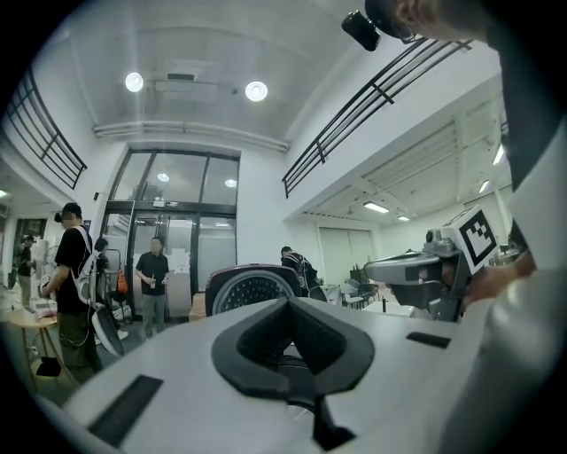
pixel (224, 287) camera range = 30.5 centimetres
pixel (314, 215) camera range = 400.2 centimetres
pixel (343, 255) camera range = 420.6 centimetres
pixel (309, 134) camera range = 285.0 centimetres
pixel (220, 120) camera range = 298.9 centimetres
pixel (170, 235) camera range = 244.8 centimetres
